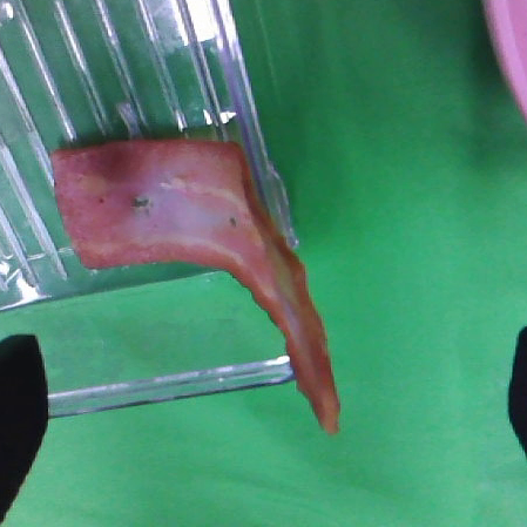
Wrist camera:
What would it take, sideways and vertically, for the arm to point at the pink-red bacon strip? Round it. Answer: 4 centimeters to the left, 1 centimeter up
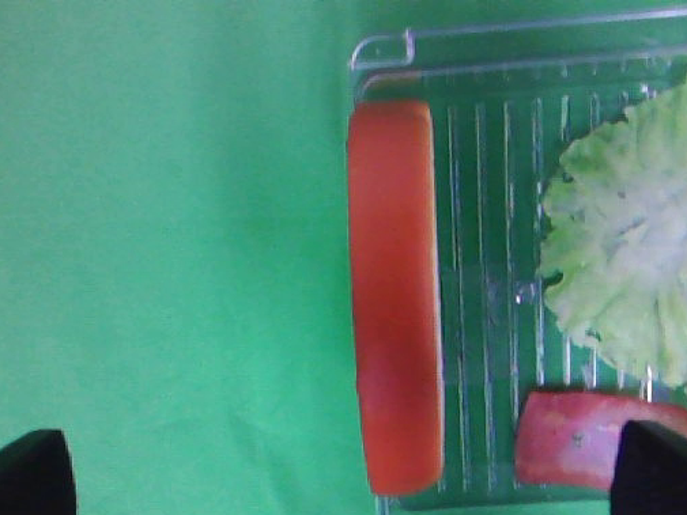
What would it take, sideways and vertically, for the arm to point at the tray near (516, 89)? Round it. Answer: 7 centimeters to the right, 5 centimeters up
